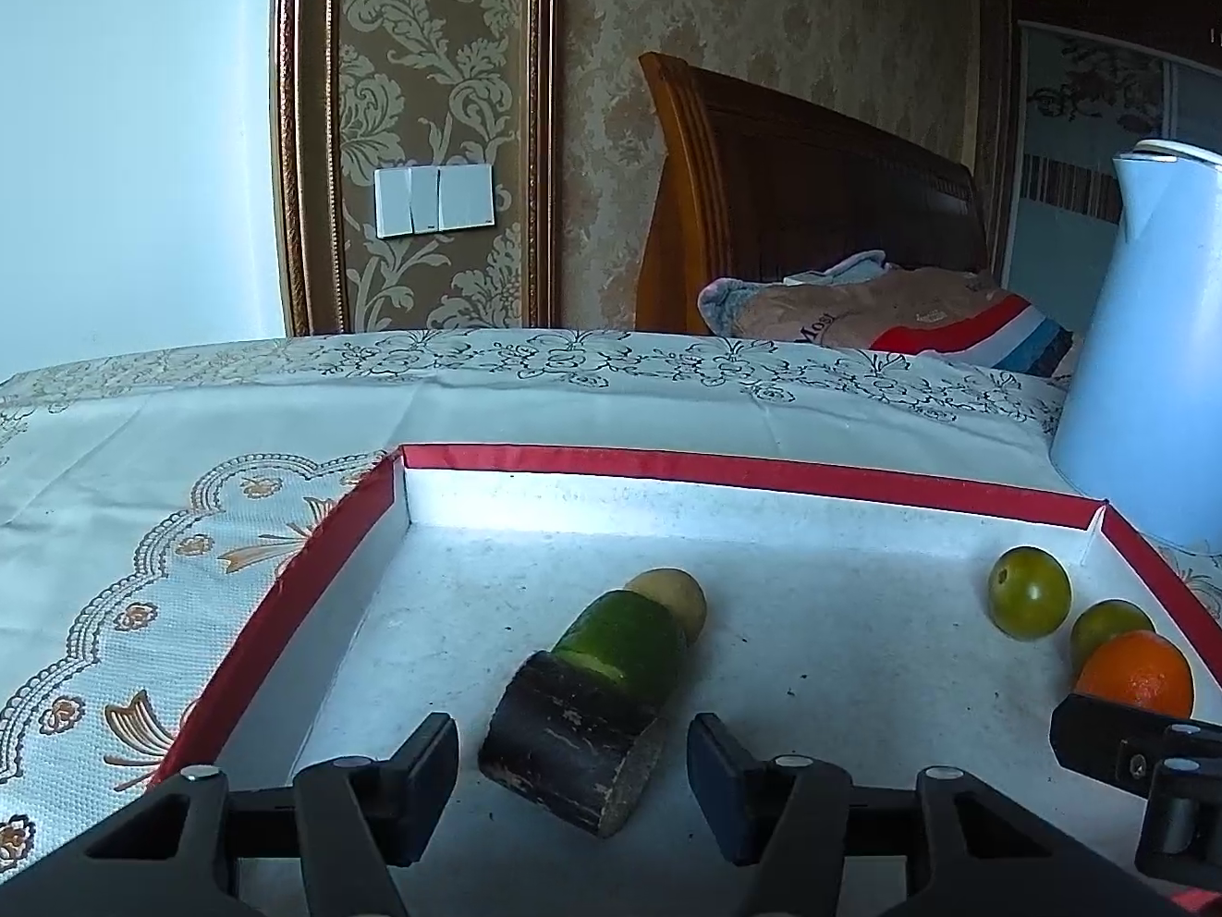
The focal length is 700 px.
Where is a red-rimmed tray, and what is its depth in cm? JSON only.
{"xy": [766, 480], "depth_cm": 25.9}
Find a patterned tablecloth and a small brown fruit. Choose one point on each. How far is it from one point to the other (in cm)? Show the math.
Patterned tablecloth: pixel (73, 549), depth ≈ 25.9 cm
Small brown fruit: pixel (674, 595), depth ≈ 20.0 cm
Offset across the image ≈ 26.0 cm
Depth offset = 25.9 − 20.0 = 5.9 cm
Total distance = √(offset across the image² + depth offset²) = √(26.0² + 5.9²) = 26.7 cm
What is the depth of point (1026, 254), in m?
2.673
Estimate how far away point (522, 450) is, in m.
0.261
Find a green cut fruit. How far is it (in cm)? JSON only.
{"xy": [628, 641], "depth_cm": 17.4}
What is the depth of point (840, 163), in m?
1.310
